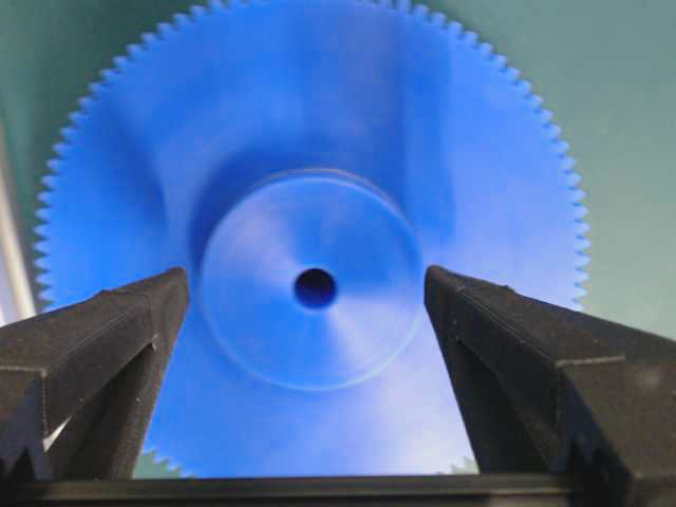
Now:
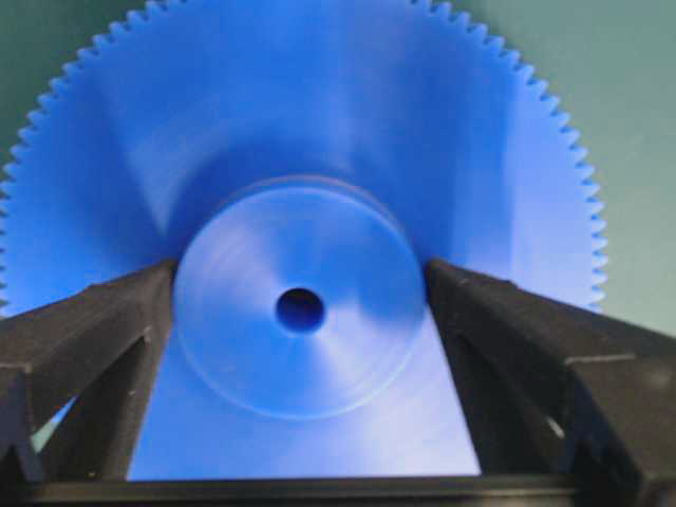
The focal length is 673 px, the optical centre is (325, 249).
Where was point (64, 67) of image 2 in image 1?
[91, 86]
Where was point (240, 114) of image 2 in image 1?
[248, 117]
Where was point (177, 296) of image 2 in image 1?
[201, 283]
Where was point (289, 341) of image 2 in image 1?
[306, 318]
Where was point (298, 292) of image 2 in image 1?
[313, 271]
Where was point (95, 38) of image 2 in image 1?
[116, 59]
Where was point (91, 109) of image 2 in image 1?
[117, 122]
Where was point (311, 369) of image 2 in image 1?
[326, 344]
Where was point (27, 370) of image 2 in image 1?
on the gripper
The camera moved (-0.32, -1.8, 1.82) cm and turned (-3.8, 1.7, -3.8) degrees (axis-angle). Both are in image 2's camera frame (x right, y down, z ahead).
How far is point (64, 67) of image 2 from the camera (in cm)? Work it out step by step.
In image 1: (91, 86)
Lens distortion: small
With the camera's turn undone = (91, 86) rotated by (3.8, -1.7, 3.8) degrees = (77, 19)
Disparity in y = 19 − 67 = -48 px
Pixels from centre = 19 − 249 = -230 px
Depth = (focal length × move down − pixels from centre × move ahead) ÷ disparity = (673 × (-1.8) − (-230) × 1.82) ÷ (-48) = (-1211.4 − (-418.6)) ÷ (-48) = -792.8 ÷ (-48) = 16.5 cm
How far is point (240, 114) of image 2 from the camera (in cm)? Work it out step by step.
In image 1: (248, 117)
Lens distortion: small
With the camera's turn undone = (248, 117) rotated by (3.8, -1.7, 3.8) degrees = (237, 64)
Disparity in y = 64 − 114 = -50 px
Pixels from centre = 64 − 249 = -185 px
Depth = (focal length × move down − pixels from centre × move ahead) ÷ disparity = (673 × (-1.8) − (-185) × 1.82) ÷ (-50) = (-1211.4 − (-336.7)) ÷ (-50) = -874.7 ÷ (-50) = 17.5 cm
